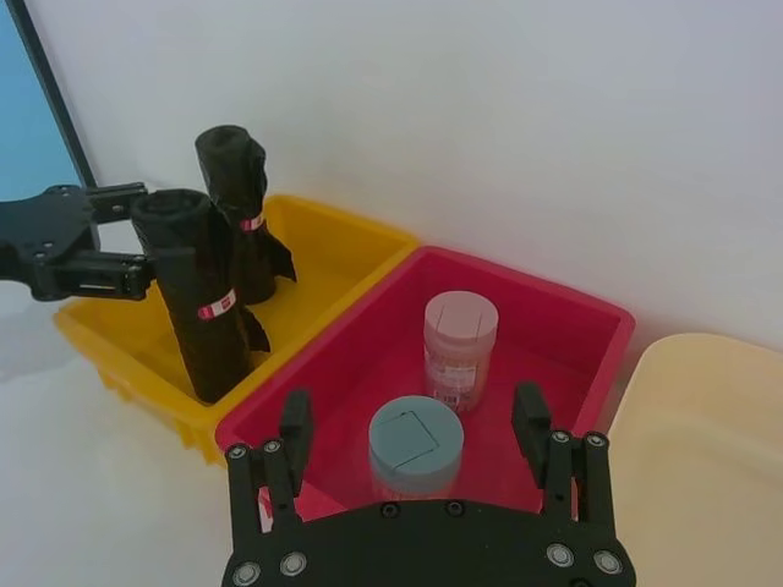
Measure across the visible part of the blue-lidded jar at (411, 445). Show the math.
Real span: about 4.7 cm
Edges: (370, 445), (463, 445)
Apparent span = 463 - 370 = 93 px
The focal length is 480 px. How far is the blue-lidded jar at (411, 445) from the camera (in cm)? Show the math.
Distance = focal length * real span / apparent span = 480 * 4.7 / 93 = 24.3 cm
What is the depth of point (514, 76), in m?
0.321
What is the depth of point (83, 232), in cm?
23.6
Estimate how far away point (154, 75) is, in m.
0.558
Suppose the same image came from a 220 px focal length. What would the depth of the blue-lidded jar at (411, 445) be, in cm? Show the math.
Distance = focal length * real span / apparent span = 220 * 4.7 / 93 = 11.1 cm
